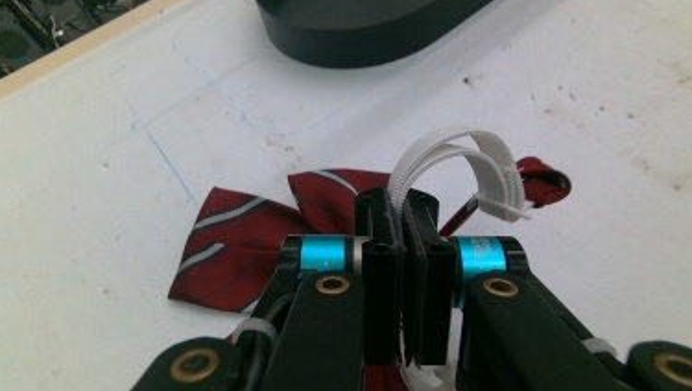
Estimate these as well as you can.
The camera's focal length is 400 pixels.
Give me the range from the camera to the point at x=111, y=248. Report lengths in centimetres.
22.2 cm
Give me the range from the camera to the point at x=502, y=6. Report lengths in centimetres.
27.6 cm
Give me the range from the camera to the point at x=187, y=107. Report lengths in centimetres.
27.5 cm
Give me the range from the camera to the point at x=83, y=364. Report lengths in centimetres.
18.9 cm
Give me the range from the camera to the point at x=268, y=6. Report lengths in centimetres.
30.6 cm
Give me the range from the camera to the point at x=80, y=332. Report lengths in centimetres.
19.8 cm
